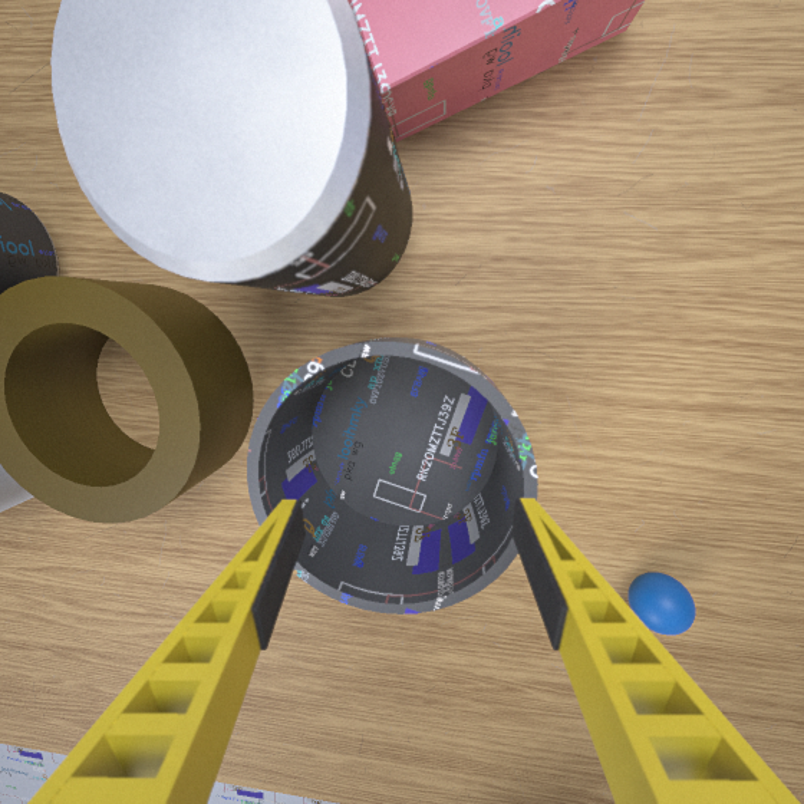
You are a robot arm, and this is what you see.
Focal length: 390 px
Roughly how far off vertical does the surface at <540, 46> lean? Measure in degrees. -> 0
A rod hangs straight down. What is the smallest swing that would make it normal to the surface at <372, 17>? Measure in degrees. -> 0
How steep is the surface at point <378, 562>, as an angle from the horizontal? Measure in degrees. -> 88
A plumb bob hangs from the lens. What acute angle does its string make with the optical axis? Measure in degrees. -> 15
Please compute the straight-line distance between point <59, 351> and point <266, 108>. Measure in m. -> 0.186
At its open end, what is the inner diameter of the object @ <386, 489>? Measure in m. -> 0.105
